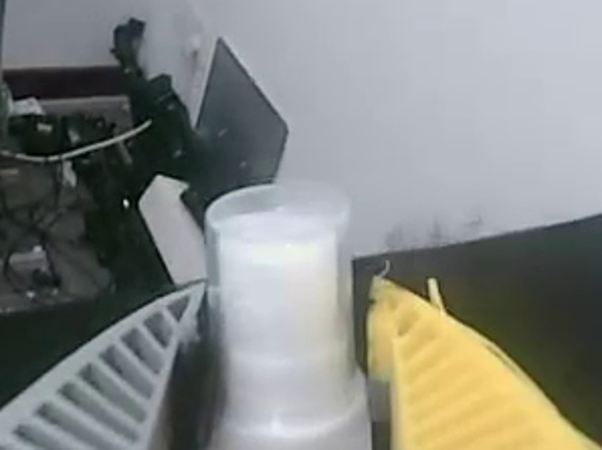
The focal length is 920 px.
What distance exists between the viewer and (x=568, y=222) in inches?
31.50

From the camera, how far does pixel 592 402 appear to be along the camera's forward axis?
0.63 metres

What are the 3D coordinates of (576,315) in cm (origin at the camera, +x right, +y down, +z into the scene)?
(20.9, 6.9, 70.3)

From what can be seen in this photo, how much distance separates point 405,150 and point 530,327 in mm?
430

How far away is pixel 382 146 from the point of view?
111.0 cm

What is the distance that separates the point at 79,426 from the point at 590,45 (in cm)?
79.1

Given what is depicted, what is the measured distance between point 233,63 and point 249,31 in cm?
5.9

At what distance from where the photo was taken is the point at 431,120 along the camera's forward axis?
1025mm

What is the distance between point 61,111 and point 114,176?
0.17 meters

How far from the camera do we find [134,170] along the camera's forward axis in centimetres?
162.4

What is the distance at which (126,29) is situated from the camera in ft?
5.56

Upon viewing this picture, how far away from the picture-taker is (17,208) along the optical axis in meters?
1.72

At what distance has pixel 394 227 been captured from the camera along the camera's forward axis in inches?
43.95

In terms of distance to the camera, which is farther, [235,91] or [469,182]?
[235,91]

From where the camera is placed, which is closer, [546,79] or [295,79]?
[546,79]

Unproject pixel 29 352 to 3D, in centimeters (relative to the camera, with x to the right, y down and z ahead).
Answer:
(-16.8, 7.8, 58.6)

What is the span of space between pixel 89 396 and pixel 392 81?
39.19 inches

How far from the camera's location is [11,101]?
172.3 centimetres

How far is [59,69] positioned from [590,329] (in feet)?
4.29

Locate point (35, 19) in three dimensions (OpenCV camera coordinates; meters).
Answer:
(-0.495, -0.384, 1.705)
